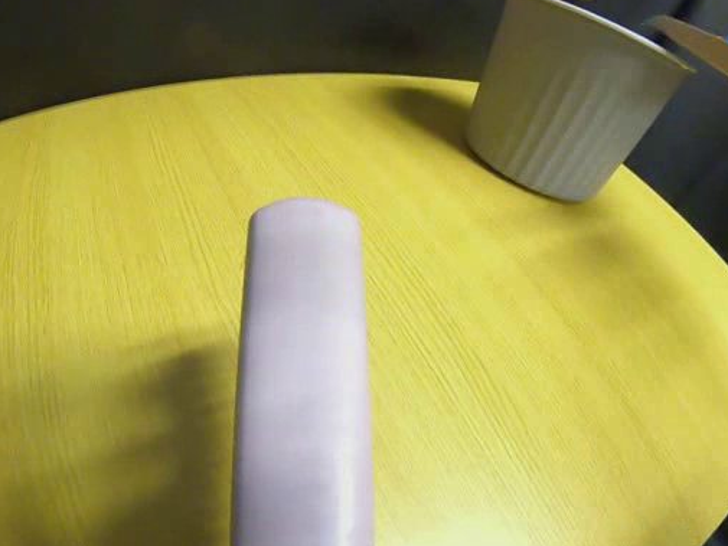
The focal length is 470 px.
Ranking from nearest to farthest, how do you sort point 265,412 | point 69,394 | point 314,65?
point 265,412, point 69,394, point 314,65

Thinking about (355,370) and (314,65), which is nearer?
(355,370)

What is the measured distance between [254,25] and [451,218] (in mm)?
326

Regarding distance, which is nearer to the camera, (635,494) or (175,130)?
(635,494)

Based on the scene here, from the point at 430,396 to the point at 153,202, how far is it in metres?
0.252

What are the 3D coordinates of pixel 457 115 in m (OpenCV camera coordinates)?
(0.128, -0.241, 0.577)

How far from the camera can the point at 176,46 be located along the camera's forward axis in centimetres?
41.9

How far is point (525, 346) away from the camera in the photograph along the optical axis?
302mm

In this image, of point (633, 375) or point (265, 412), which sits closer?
point (265, 412)

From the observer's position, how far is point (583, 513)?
219mm

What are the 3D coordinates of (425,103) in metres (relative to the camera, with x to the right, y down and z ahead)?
(0.088, -0.263, 0.583)

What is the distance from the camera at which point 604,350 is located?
1.062 feet

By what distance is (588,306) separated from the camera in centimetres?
35.7

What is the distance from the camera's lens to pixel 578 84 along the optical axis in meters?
0.360

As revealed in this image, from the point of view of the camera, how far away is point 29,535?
0.137 m

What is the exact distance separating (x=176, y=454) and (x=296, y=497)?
0.416 ft

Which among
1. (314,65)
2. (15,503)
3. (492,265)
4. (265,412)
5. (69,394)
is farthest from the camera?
(314,65)

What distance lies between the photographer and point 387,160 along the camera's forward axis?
0.441m

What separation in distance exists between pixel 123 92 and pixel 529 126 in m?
0.436

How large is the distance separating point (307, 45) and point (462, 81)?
0.280 m

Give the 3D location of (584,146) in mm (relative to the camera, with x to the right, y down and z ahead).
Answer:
(217, -151, 406)

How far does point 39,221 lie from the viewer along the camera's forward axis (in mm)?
282

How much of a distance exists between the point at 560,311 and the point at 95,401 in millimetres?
327
